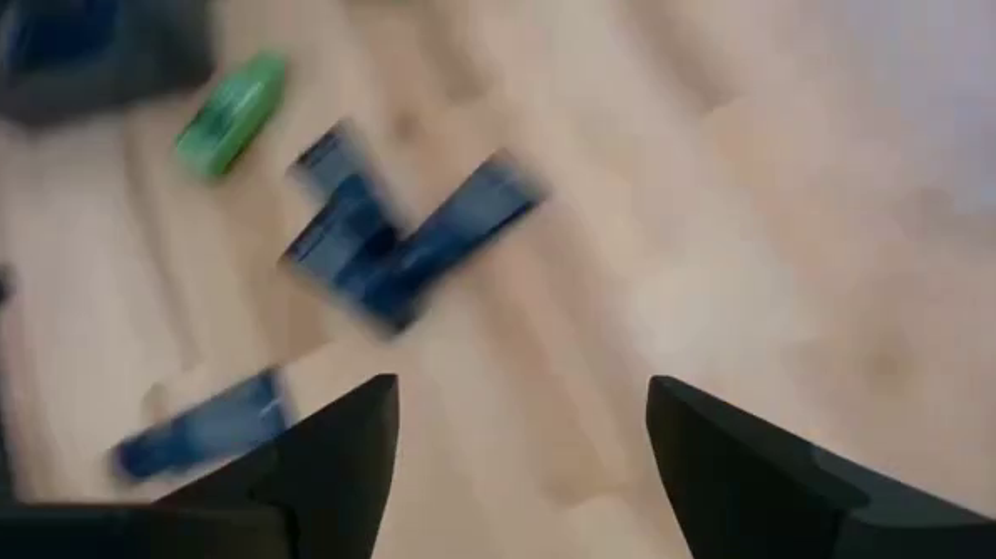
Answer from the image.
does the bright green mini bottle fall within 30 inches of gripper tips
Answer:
Yes.
